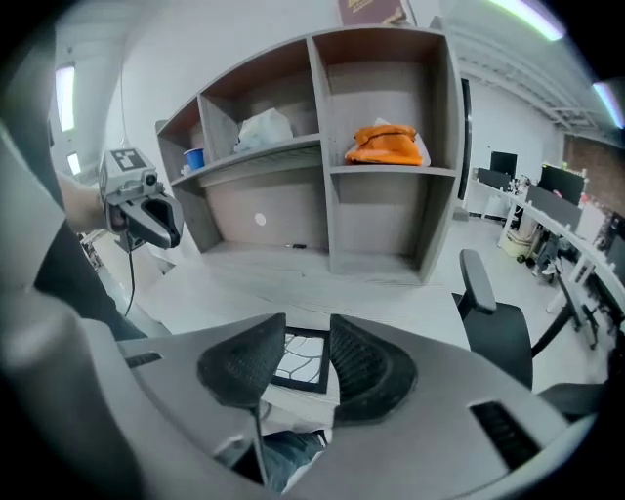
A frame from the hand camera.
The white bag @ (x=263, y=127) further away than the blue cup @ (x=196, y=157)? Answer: no
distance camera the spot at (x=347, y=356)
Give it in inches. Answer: 3.4 in
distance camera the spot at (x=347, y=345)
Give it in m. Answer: 0.088 m
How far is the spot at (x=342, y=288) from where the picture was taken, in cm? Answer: 37.2 cm
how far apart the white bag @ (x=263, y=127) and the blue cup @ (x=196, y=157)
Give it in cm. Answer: 31.9 cm
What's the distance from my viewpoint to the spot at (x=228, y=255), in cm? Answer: 58.0 cm
